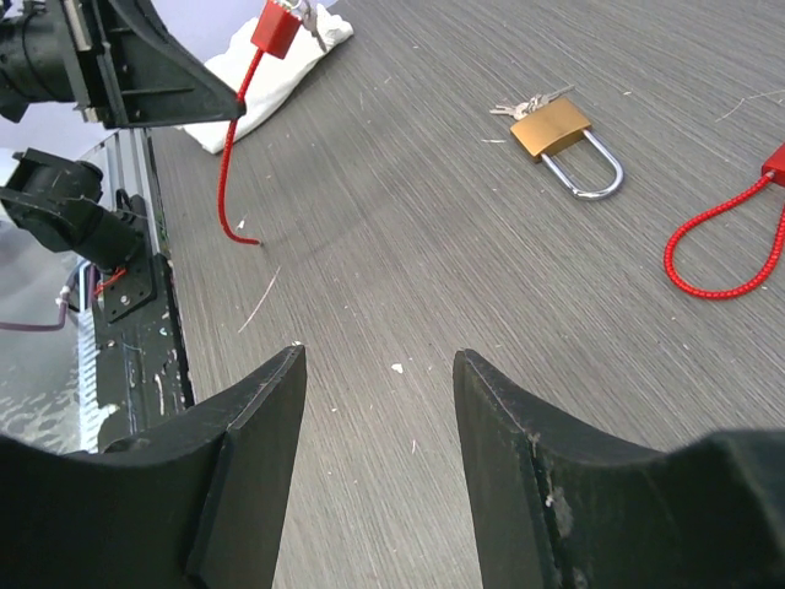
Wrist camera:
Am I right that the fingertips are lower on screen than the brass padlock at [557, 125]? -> yes
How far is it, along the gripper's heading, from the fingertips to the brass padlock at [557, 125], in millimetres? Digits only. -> 308
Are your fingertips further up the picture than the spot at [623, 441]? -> yes
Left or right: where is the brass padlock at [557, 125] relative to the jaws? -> right
